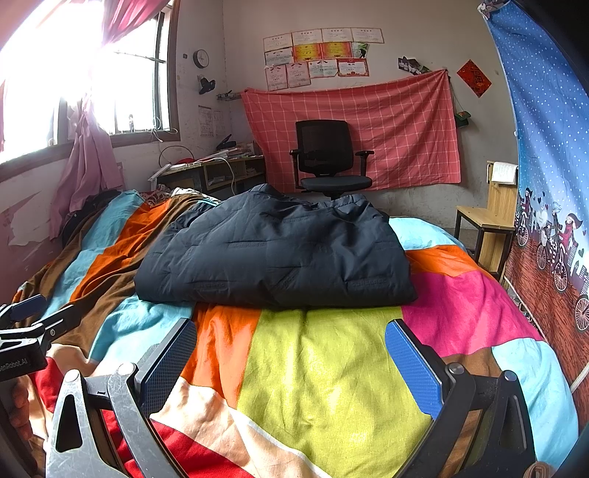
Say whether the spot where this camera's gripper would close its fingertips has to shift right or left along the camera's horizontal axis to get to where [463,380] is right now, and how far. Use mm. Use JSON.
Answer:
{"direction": "right", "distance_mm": 57}

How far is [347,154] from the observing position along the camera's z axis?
65.92 inches

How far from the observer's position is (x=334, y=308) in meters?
0.331

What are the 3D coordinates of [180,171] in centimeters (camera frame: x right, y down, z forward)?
(-59.3, -44.5, 104.3)

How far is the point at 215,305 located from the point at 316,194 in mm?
1815

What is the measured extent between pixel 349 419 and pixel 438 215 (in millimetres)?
2163

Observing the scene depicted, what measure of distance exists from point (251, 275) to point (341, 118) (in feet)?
6.043

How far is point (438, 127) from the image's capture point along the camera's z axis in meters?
1.456

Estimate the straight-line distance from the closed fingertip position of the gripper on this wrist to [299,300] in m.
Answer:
0.198

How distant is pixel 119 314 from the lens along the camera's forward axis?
0.347 meters

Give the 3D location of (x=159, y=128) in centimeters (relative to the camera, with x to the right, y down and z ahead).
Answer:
(-90.4, -86.0, 117.0)

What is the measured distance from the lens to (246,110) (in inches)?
68.09

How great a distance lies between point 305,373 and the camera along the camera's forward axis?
25.0 centimetres

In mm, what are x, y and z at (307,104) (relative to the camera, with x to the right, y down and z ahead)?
(135, -1297, 1637)

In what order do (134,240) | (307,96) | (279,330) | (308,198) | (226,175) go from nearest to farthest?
(279,330)
(134,240)
(226,175)
(307,96)
(308,198)

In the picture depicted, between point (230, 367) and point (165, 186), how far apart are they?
1151 mm

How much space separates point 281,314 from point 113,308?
1.168 feet

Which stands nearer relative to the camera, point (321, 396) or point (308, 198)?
point (321, 396)

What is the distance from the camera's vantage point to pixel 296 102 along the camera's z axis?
5.402 ft

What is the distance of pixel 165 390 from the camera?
6.7 centimetres

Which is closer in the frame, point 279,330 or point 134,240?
point 279,330

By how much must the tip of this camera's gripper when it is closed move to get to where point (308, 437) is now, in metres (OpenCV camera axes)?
(0.016, 0.156, 0.050)

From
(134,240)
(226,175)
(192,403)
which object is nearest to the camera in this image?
(192,403)

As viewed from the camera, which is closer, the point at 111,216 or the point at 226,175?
the point at 111,216

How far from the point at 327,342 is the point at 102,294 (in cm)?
50.8

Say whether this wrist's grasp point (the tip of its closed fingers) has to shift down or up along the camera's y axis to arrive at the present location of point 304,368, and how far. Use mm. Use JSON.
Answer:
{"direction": "down", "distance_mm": 106}

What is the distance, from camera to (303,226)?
36.5 cm
